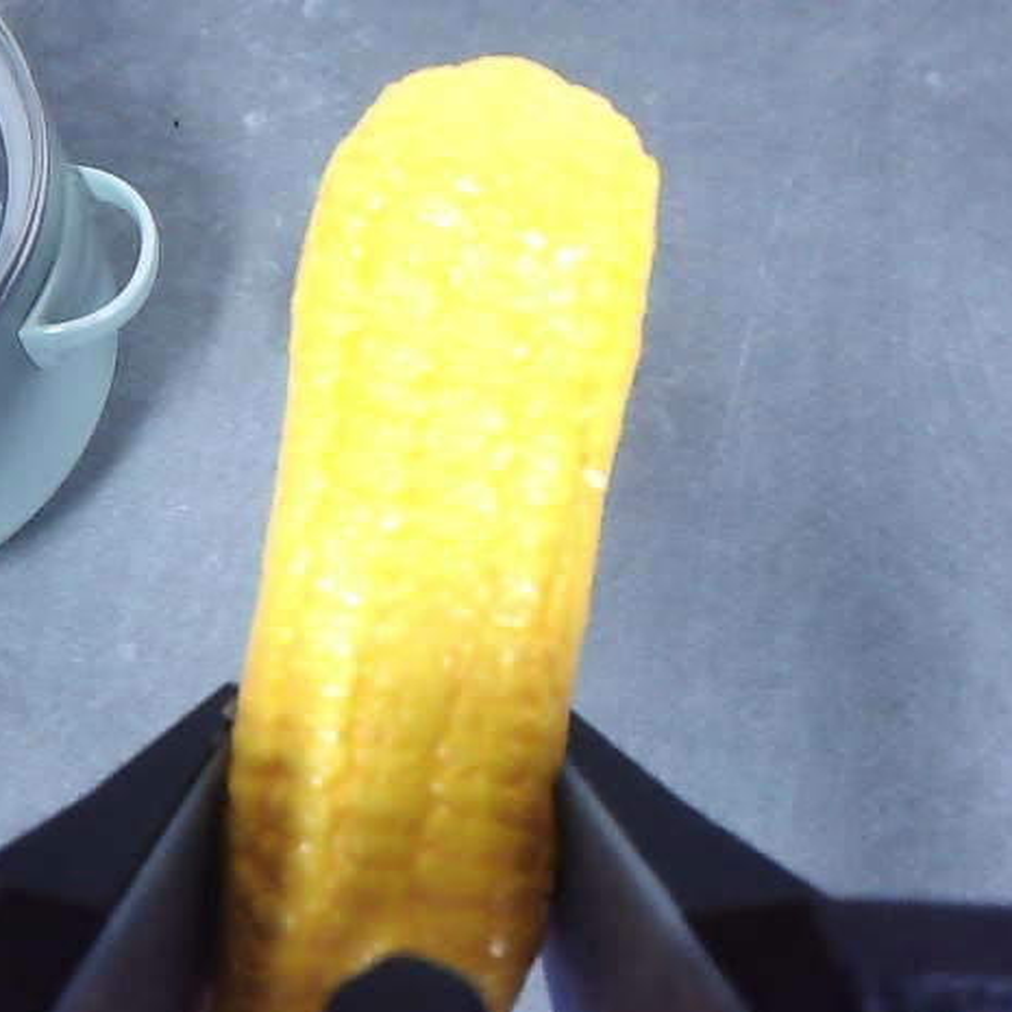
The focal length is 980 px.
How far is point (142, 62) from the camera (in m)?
0.527
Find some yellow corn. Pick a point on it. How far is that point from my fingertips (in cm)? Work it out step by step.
Where the fingertips would meet: pixel (390, 708), depth ≈ 13.4 cm
Yellow corn: pixel (469, 305), depth ≈ 9.6 cm
Ahead = object depth − fingertip depth = 9.6 − 13.4 = -3.8 cm
Right of the fingertips ≈ 0.8 cm
Down from the fingertips ≈ -4.7 cm
Distance = √(ahead² + right² + down²) = √((-3.8)² + 0.8² + (-4.7)²) = 6.1 cm
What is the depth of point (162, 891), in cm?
8.9
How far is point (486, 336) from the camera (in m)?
0.097
